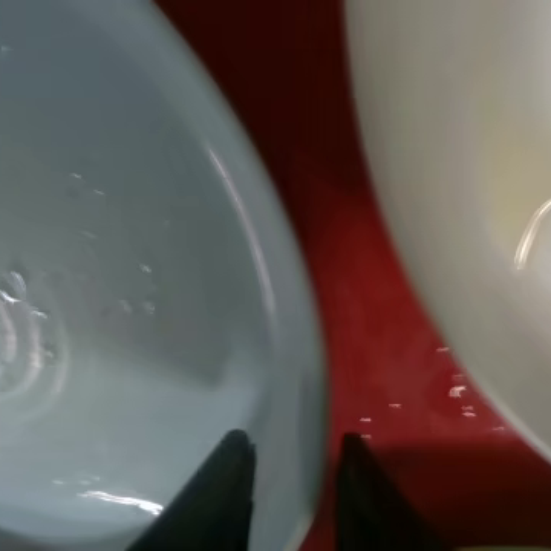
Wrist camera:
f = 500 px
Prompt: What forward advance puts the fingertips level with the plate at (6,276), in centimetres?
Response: 3.1 centimetres

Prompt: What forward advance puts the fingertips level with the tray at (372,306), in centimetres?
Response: 1.6 centimetres

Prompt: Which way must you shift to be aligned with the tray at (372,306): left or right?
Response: Right

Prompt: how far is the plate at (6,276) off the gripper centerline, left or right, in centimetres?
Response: Left: 6.6 centimetres

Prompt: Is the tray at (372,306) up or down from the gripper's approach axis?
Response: Up

